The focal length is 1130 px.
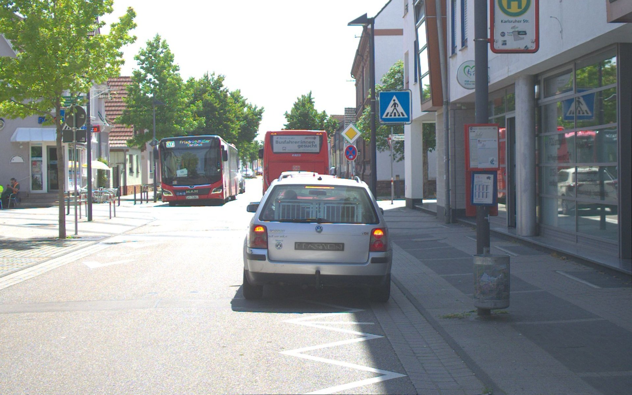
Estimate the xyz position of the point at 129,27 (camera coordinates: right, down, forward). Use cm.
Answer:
(-431, -386, 2635)

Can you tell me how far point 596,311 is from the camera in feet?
38.6

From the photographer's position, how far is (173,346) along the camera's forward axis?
31.8 ft

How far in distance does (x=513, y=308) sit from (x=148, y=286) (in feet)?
18.5

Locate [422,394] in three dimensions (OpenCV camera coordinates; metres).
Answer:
(0.75, 1.37, 7.72)

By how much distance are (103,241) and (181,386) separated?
1825 cm

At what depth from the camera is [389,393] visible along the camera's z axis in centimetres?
767

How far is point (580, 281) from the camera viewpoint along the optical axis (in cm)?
1444

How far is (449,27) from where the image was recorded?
29.8 m

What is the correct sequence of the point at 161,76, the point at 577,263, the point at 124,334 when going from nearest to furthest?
the point at 124,334, the point at 577,263, the point at 161,76

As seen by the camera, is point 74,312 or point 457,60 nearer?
point 74,312

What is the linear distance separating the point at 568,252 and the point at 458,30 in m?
12.8

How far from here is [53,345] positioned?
32.1 ft

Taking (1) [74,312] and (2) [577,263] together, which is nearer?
(1) [74,312]

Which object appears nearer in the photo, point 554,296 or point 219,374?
point 219,374

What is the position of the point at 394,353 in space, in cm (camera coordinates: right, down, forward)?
(67, 133, 942)

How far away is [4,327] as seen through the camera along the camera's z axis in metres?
11.0

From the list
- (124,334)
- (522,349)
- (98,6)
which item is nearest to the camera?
(522,349)

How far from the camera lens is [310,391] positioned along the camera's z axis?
7.81 meters

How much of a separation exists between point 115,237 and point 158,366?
18023 mm

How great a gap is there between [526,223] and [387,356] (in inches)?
582

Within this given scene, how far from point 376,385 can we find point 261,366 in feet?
3.87

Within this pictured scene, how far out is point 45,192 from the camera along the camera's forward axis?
5056 cm
